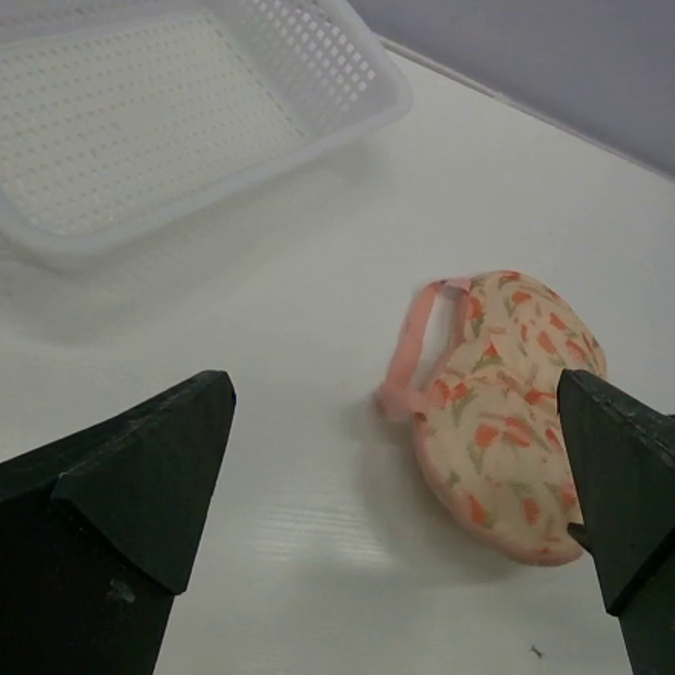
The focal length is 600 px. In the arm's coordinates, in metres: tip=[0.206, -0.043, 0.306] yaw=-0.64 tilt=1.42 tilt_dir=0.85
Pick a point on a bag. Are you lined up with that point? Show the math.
Bag: pixel (485, 436)
Going straight down, the gripper lands at: (183, 549)
Offset right in the picture ~ 0.207 m
Offset up in the picture ~ 0.093 m
Picture right, in the arm's axes = (cos(yaw), sin(yaw)) = (cos(-0.64), sin(-0.64)) = (0.802, -0.597)
Picture up, in the arm's axes = (-sin(yaw), cos(yaw)) = (0.597, 0.802)
Move = offset right * picture right + offset up * picture up = 0.207 * (0.802, -0.597) + 0.093 * (0.597, 0.802) = (0.222, -0.049) m
Goal = tip + move = (0.206, -0.043) + (0.222, -0.049) = (0.428, -0.092) m
Distance to move = sqrt(0.222**2 + (-0.049)**2) = 0.227 m
Lined up (within 0.02 m)? 0.227 >= 0.02, so no
